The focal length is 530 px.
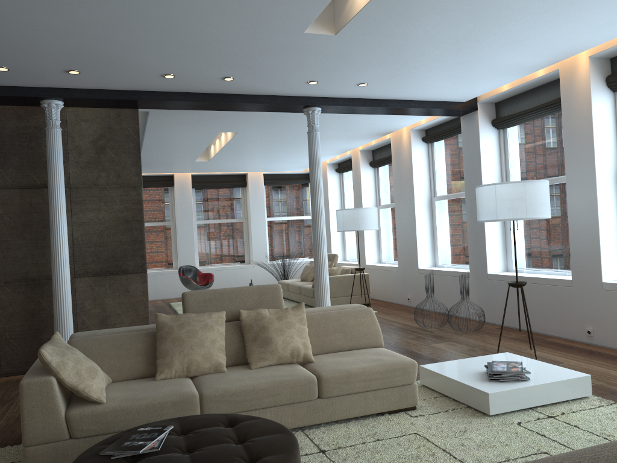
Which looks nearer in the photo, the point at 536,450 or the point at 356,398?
the point at 536,450

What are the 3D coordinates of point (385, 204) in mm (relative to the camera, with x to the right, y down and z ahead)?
(1537, -536, 10689)

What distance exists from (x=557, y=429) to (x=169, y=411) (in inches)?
95.2

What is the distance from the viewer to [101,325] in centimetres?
601

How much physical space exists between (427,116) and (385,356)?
193 inches

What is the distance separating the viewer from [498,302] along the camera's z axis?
7.04 meters

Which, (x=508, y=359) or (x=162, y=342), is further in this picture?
(x=508, y=359)

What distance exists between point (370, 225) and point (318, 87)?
3152 mm

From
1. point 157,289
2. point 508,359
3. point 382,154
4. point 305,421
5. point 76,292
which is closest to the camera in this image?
point 305,421

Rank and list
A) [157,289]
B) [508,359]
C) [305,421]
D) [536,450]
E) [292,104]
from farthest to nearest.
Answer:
[157,289] > [292,104] > [508,359] > [305,421] > [536,450]

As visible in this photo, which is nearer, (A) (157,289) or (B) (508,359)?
(B) (508,359)

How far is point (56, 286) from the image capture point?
5.60m

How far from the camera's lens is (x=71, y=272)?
5.93 metres

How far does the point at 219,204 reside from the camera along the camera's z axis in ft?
44.8

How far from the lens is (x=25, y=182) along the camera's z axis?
5799mm

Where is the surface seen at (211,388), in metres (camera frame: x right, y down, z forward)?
(-0.62, 1.00, 3.42)

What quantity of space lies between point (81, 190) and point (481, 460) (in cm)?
495

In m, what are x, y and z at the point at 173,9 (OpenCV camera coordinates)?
(-0.97, -1.59, 3.85)

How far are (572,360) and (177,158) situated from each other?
801 cm

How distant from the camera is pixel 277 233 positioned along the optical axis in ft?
46.2

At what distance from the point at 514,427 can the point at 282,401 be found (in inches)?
58.9

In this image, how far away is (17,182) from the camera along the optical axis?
5777 millimetres

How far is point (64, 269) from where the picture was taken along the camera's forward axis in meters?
5.64
